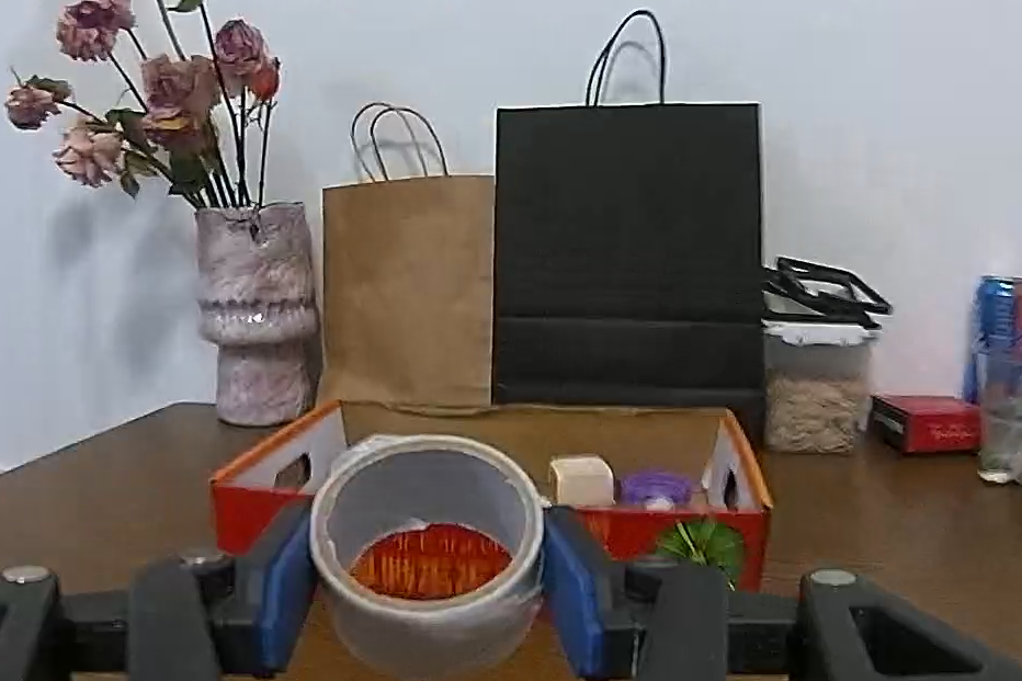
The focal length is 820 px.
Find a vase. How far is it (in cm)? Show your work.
Position in the image: (253, 254)
Endpoints: (200, 320), (317, 311)
Span in pixels = √((317 - 200)² + (320 - 311)²) = 117 px
Physical span ≈ 12.9 cm
Distance from the camera = focal length × physical span / span in pixels = 820 × 12.9 / 117 = 90.4 cm
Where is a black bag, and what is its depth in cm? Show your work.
Position in the image: (625, 210)
Endpoints: (496, 222), (760, 226)
Span in pixels = √((760 - 496)² + (226 - 222)²) = 264 px
Physical span ≈ 24.7 cm
Distance from the camera = focal length × physical span / span in pixels = 820 × 24.7 / 264 = 76.7 cm
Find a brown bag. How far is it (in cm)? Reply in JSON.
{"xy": [406, 239], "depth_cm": 85.0}
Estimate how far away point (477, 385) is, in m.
0.812
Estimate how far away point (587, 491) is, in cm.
59.6
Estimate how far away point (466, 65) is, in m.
0.856
